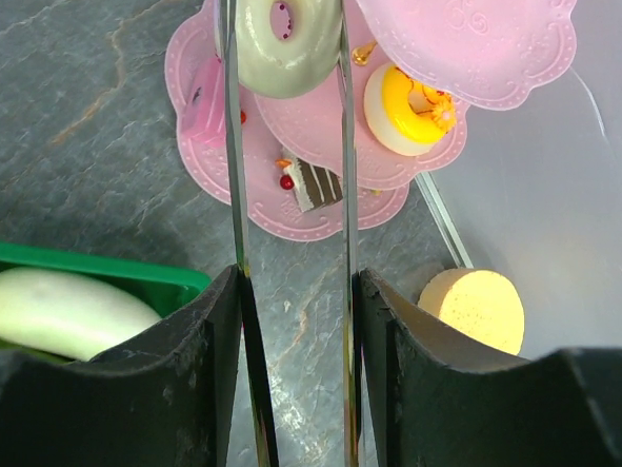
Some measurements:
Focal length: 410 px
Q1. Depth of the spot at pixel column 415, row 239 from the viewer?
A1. 0.435m

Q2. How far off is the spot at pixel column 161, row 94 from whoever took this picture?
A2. 0.357m

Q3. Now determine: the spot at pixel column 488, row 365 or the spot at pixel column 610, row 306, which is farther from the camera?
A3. the spot at pixel column 610, row 306

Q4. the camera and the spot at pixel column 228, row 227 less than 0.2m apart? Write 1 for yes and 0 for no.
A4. 0

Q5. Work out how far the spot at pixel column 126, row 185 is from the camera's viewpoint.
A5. 0.344m

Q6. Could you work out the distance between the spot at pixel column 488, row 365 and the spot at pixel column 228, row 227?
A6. 0.322m

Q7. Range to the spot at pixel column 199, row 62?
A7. 0.354m

